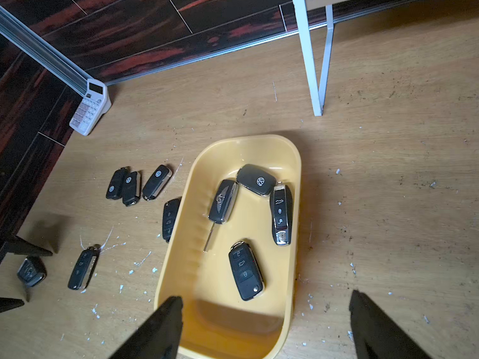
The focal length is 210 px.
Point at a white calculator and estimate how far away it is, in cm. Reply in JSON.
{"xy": [95, 104], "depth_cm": 61.7}
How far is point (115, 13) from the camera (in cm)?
51.9
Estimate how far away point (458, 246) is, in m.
0.228
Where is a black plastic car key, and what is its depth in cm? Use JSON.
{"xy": [245, 269], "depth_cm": 27.7}
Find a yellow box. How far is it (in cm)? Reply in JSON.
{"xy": [235, 332], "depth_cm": 26.6}
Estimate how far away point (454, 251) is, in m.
0.227
